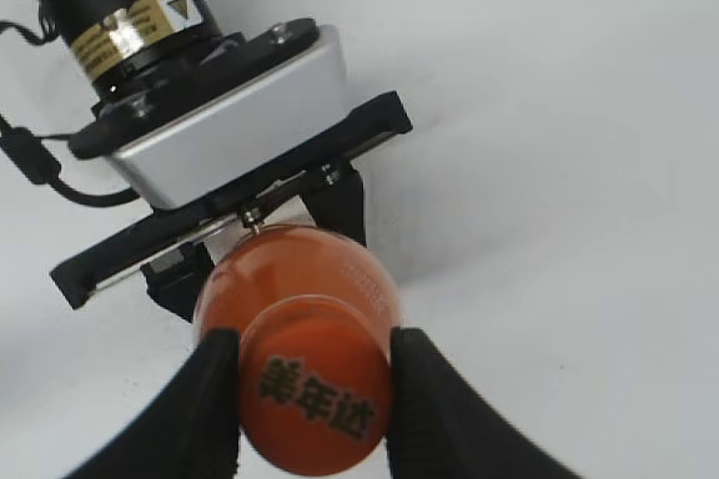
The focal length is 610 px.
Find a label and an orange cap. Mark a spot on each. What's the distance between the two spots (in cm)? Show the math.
Label: at (165, 13), depth ~ 24.1 cm
Orange cap: at (315, 399), depth ~ 11.1 cm
Offset in the image plane ~ 13.5 cm
Depth offset = 24.1 - 11.1 = 13.0 cm
Total distance = sqrt(offset in the image plane**2 + depth offset**2) = sqrt(13.5**2 + 13.0**2) = 18.7 cm
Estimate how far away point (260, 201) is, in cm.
26.3
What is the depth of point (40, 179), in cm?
29.4
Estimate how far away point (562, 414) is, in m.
0.370
